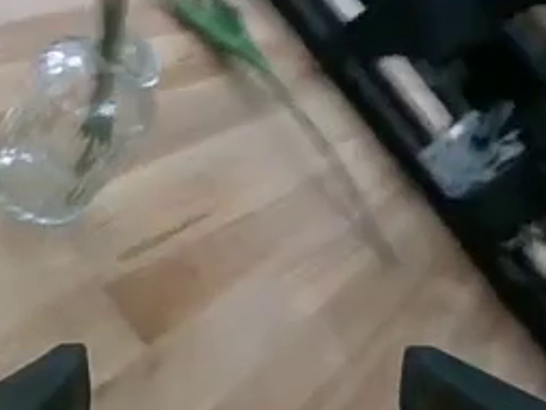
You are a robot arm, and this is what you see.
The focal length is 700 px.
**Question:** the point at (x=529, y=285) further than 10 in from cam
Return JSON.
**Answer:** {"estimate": true}

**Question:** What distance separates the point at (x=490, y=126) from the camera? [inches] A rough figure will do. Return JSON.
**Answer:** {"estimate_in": 30}

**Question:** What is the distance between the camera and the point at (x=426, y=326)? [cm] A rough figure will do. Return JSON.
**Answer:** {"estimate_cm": 55}

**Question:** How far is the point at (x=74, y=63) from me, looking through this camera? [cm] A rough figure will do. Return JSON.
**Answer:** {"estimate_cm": 30}

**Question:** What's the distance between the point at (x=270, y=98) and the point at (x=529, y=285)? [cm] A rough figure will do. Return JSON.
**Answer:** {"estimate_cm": 30}

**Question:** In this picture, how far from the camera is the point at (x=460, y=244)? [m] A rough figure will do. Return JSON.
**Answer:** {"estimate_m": 0.67}

